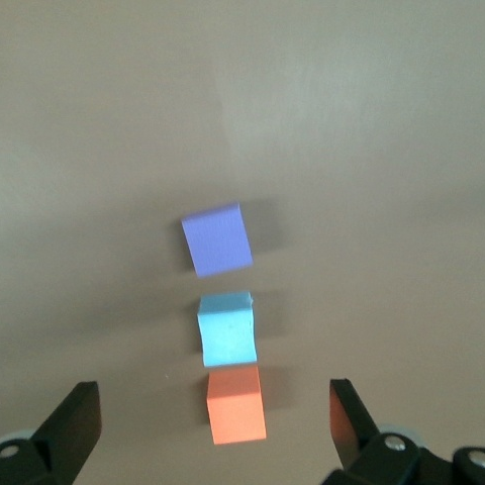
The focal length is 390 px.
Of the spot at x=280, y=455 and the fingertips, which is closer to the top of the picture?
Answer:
The fingertips are nearer the top of the picture than the spot at x=280, y=455.
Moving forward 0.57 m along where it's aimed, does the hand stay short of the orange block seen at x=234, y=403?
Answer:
no
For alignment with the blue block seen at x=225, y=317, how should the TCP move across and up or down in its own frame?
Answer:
The alignment correction needed for the blue block seen at x=225, y=317 in gripper coordinates is 0.003 m to the left and 0.051 m down.
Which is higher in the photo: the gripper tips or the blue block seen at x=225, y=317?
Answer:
In the photo, the blue block seen at x=225, y=317 appears higher than the gripper tips.
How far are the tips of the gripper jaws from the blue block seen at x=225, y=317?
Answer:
Around 0.265 m to the blue block seen at x=225, y=317.
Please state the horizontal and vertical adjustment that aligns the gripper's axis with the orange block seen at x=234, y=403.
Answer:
That's 0.006 m to the right and 0.156 m down.
